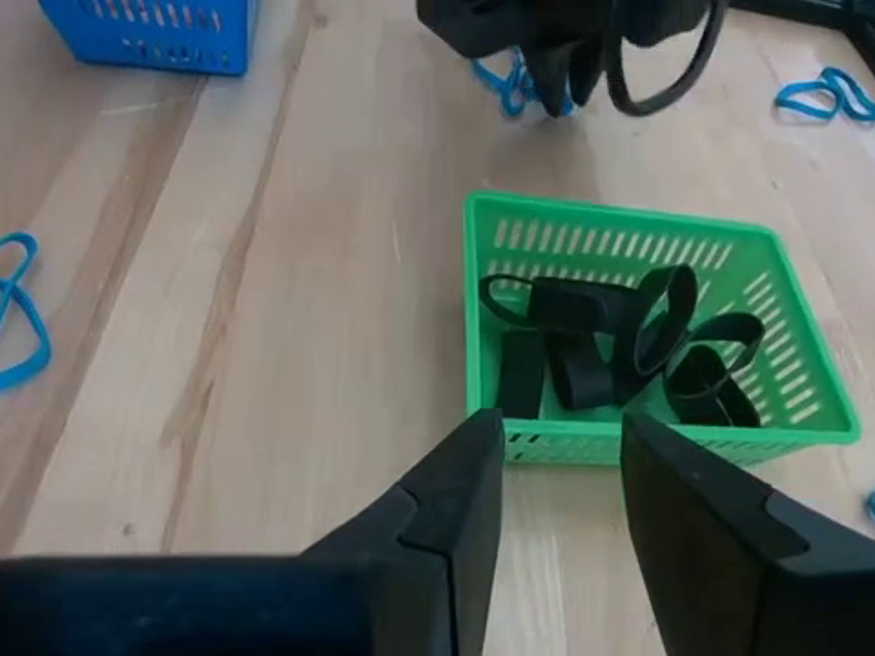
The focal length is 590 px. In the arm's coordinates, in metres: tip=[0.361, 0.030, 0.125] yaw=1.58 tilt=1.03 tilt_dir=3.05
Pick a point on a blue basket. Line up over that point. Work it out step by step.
Blue basket: at (174, 35)
Spot straight below the gripper: (478, 604)
Offset right in the image ~ -0.183 m
Offset up in the image ~ 0.269 m
Image right, in the arm's axes = (cos(yaw), sin(yaw)) = (cos(1.58), sin(1.58)) = (-0.009, 1.000)
Image up, in the arm's axes = (-sin(yaw), cos(yaw)) = (-1.000, -0.009)
Move = offset right * image right + offset up * image up = -0.183 * (-0.009, 1.000) + 0.269 * (-1.000, -0.009) = (-0.267, -0.185) m
New position = tip + move = (0.361, 0.030) + (-0.267, -0.185) = (0.094, -0.155) m
Distance to move = sqrt((-0.267)**2 + (-0.185)**2) = 0.325 m
Lined up before moving (within 0.02 m)? 0.325 >= 0.02, so no
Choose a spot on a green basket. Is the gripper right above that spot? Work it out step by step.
Green basket: at (531, 235)
Spot straight below the gripper: (478, 604)
Offset right in the image ~ 0.013 m
Offset up in the image ~ 0.147 m
Image right, in the arm's axes = (cos(yaw), sin(yaw)) = (cos(1.58), sin(1.58)) = (-0.009, 1.000)
Image up, in the arm's axes = (-sin(yaw), cos(yaw)) = (-1.000, -0.009)
Move = offset right * image right + offset up * image up = 0.013 * (-0.009, 1.000) + 0.147 * (-1.000, -0.009) = (-0.147, 0.012) m
New position = tip + move = (0.361, 0.030) + (-0.147, 0.012) = (0.214, 0.042) m
Distance to move = sqrt((-0.147)**2 + 0.012**2) = 0.147 m
Lined up (within 0.02 m)? 0.147 >= 0.02, so no
